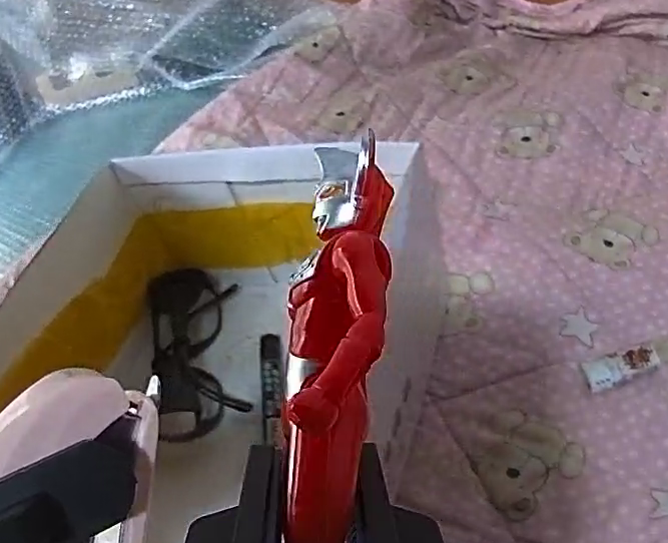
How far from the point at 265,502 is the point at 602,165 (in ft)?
1.446

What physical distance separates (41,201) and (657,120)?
66.6cm

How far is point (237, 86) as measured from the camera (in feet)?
2.004

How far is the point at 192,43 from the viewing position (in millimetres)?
723

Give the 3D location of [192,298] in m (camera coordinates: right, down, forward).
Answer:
(-0.101, 0.019, 0.433)

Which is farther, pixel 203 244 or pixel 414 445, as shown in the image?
pixel 203 244

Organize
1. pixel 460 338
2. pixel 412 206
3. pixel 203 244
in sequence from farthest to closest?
pixel 203 244
pixel 460 338
pixel 412 206

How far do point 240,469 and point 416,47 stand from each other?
46.1 centimetres

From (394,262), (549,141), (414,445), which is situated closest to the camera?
(394,262)

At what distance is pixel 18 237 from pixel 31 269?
1.118 feet

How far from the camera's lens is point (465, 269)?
1.376ft

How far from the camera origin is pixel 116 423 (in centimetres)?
12.5

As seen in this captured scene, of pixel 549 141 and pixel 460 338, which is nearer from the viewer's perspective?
pixel 460 338

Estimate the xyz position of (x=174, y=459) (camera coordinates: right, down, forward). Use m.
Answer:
(-0.100, 0.118, 0.367)

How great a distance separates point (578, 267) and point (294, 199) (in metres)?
0.193

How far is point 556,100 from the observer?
0.506 metres

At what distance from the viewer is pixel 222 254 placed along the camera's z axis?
44.5cm

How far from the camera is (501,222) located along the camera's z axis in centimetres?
44.0

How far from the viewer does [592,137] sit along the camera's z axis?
0.475 m

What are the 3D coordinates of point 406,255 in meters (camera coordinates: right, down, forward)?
(0.035, -0.008, 0.297)

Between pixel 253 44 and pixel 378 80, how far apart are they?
0.201 metres

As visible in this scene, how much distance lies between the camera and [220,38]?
0.717m

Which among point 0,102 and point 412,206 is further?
point 0,102
